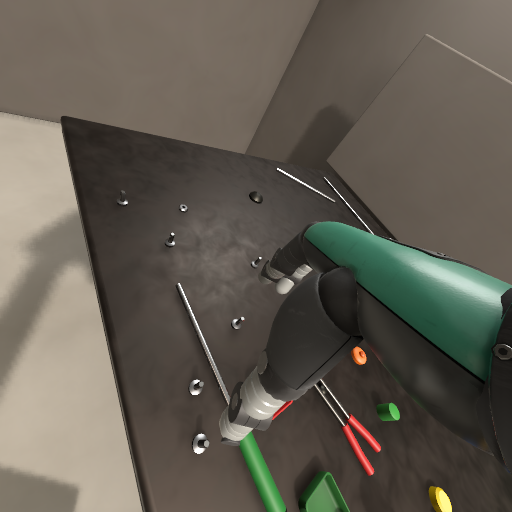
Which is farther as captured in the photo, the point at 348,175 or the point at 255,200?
the point at 348,175

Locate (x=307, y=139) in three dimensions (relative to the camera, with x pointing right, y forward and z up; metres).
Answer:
(0.447, 1.873, 1.010)

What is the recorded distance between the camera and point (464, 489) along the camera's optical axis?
1.638ft

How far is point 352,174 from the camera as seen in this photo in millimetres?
1423

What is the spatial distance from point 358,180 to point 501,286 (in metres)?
1.546

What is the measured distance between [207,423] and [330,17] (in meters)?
2.464

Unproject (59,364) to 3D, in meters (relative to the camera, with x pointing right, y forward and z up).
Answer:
(-0.747, 0.821, -0.412)

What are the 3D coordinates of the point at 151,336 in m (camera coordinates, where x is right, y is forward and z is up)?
(-0.182, 0.376, -0.140)

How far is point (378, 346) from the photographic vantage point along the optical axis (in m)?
0.074

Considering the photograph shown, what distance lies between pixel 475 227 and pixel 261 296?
1161 mm

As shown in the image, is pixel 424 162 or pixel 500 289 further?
pixel 424 162

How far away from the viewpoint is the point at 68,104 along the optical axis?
1.463 meters

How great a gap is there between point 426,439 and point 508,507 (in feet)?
0.850

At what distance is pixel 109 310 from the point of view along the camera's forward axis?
1.212 ft

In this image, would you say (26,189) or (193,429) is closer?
(193,429)

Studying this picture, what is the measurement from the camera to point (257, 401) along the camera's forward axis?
123mm

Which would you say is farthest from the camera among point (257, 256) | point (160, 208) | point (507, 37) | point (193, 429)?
point (507, 37)

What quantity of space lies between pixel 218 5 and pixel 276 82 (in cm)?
73.6

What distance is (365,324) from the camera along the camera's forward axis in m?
0.079

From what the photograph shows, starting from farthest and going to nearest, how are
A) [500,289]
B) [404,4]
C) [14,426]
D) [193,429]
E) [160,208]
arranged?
[404,4] → [14,426] → [160,208] → [193,429] → [500,289]

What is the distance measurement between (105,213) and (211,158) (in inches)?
18.69

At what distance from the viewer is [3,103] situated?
132.3cm

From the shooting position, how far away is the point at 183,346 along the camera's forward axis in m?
0.392
